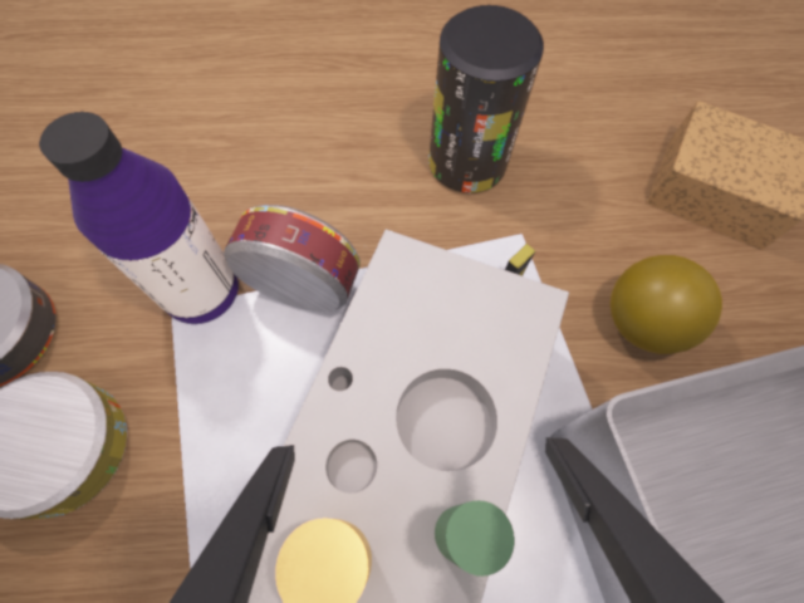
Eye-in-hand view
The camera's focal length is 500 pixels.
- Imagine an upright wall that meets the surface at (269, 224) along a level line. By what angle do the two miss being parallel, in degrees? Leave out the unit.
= 79
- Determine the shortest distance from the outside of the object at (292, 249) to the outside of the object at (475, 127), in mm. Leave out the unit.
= 109
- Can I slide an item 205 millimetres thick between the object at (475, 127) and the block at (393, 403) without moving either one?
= No.
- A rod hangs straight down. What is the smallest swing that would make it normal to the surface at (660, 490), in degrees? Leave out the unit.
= 0
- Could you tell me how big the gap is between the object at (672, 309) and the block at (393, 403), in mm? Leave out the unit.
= 47
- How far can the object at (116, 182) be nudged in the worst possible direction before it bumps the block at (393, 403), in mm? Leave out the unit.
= 99
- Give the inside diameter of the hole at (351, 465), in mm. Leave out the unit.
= 26
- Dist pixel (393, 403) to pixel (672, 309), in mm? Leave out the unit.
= 181
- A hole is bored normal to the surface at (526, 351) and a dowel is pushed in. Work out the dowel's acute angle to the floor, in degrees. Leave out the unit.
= 90
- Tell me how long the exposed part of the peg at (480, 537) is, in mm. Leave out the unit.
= 61
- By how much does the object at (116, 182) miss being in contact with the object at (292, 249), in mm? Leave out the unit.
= 4
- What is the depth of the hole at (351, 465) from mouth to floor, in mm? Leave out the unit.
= 12
